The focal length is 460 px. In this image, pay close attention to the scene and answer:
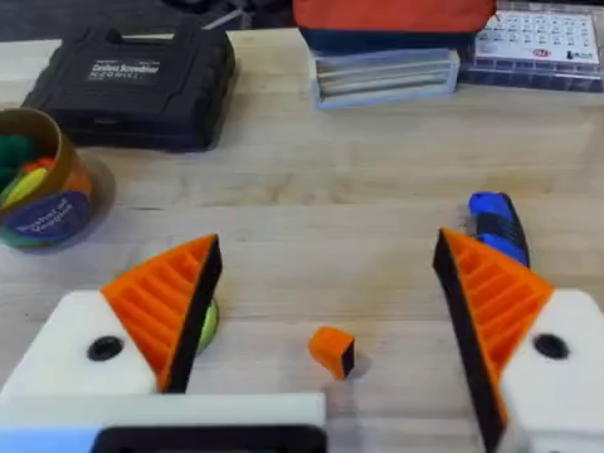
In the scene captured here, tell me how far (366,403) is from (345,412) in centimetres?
2.1

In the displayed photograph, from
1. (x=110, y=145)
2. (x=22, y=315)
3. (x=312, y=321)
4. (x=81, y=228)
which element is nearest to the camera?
(x=312, y=321)

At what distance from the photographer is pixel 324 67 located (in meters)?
0.565

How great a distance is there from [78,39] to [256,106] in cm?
25.2

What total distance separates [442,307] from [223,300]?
22.3cm

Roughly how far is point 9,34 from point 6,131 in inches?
87.89

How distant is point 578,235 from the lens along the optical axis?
473mm

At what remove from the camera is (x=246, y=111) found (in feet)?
2.007

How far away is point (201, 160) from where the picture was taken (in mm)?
578

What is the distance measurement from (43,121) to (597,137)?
0.633 metres

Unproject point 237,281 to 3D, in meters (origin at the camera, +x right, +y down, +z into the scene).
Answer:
(-0.068, 0.058, 0.491)

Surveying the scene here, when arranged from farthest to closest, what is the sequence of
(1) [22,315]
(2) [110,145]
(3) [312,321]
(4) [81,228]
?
(2) [110,145], (4) [81,228], (1) [22,315], (3) [312,321]

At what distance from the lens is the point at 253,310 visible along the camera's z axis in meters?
0.473

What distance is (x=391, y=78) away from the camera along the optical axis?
0.575 meters

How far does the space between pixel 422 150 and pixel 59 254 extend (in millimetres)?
436

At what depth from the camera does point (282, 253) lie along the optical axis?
0.502 m

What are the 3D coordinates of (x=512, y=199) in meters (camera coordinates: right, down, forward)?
(0.235, -0.030, 0.503)

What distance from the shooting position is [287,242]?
50.8 centimetres

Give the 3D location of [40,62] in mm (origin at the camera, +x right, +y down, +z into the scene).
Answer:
(-392, -248, 705)

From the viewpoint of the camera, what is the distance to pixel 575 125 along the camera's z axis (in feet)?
1.781

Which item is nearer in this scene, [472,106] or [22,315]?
[22,315]

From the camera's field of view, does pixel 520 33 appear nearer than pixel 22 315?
No

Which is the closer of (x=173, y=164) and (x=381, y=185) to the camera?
(x=381, y=185)
